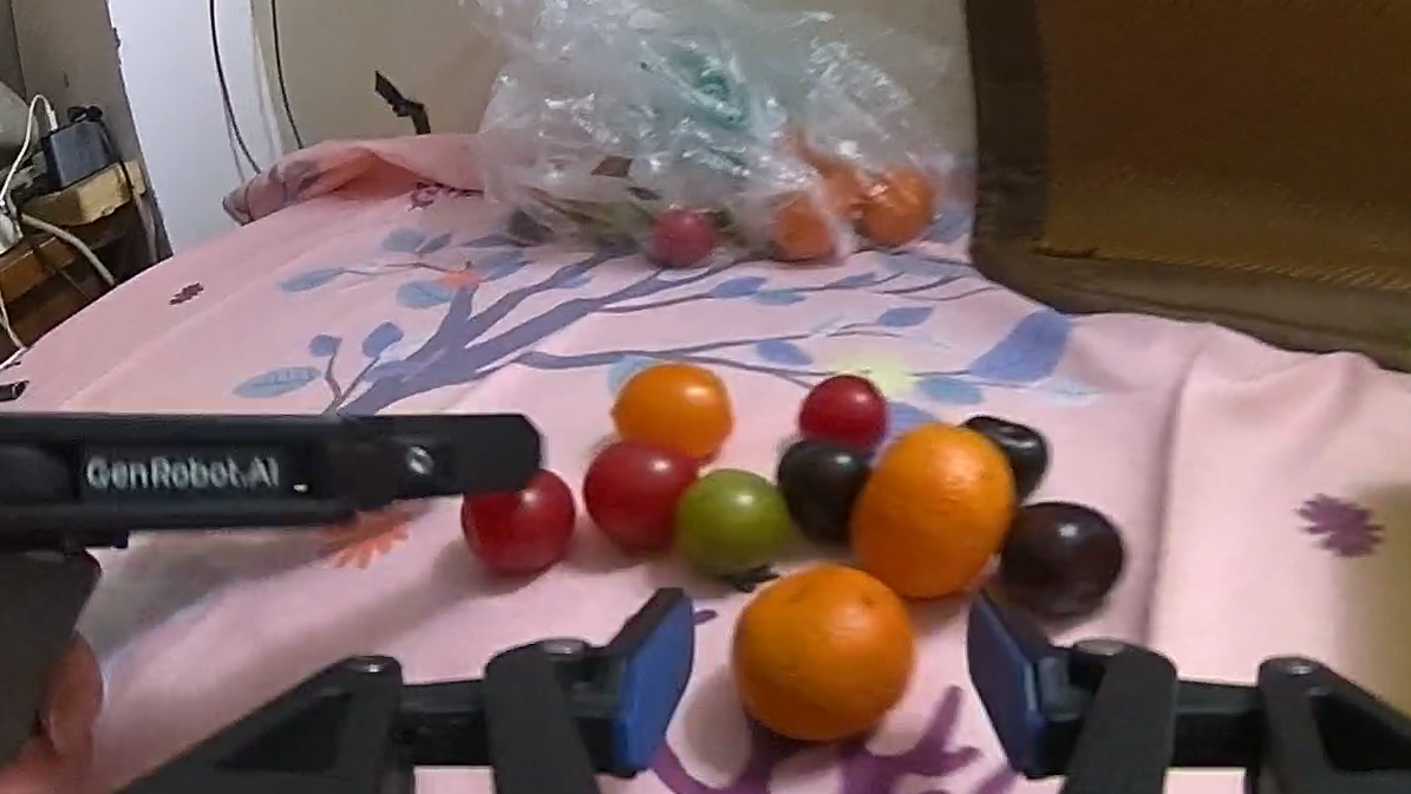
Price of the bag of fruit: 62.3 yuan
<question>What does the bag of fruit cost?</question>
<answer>The bag of fruit costs 62.3 yuan.</answer>
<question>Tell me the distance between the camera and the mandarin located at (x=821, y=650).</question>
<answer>about 15.7 cm</answer>
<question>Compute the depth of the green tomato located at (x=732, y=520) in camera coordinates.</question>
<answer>about 20.2 cm</answer>
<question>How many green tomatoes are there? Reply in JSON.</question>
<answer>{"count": 1}</answer>
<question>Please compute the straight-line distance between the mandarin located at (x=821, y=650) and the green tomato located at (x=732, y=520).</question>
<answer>about 5.3 cm</answer>
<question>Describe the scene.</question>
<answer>Small round fruits in orange, red, green and very dark colours are grouped on a pink cloth printed with branches, leaves and flowers. Black gripper jaws with blue pads sit on either side of an orange fruit in the foreground. Behind them, a clear plastic bag holds more fruit.</answer>
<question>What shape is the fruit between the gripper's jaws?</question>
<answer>Round, slightly flattened</answer>
